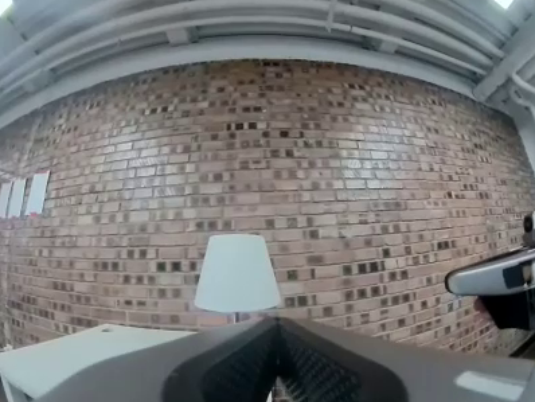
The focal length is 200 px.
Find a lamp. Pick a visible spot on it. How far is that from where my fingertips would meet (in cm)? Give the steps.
Where the fingertips would meet: pixel (288, 311), depth ≈ 11.0 cm
Lamp: pixel (238, 280), depth ≈ 42.6 cm
Ahead = object depth - fingertip depth = 42.6 - 11.0 = 31.6 cm
Right of the fingertips ≈ -8.6 cm
Down from the fingertips ≈ 8.2 cm
Total distance = sqrt(ahead^2 + right^2 + down^2) = sqrt(31.6^2 + (-8.6)^2 + 8.2^2) = 33.8 cm
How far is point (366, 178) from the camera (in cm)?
103.1
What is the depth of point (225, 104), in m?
1.086
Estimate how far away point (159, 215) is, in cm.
91.5
